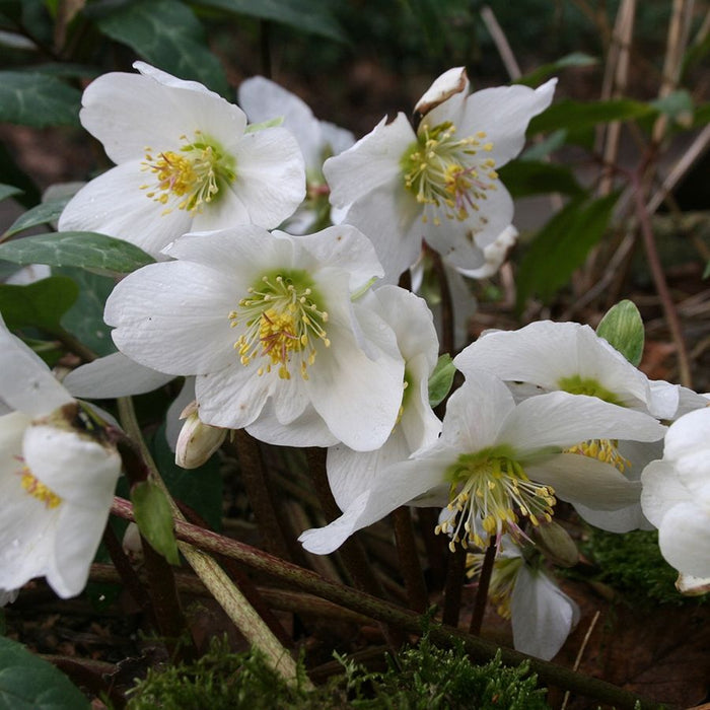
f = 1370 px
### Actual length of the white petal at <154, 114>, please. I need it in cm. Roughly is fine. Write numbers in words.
Four centimetres.

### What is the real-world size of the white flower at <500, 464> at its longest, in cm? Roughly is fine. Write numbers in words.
Eight centimetres.

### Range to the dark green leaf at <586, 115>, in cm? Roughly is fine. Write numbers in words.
Fifty-one centimetres.

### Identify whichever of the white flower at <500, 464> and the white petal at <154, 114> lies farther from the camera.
The white petal.

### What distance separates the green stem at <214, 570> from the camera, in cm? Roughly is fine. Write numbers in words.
Thirty centimetres.

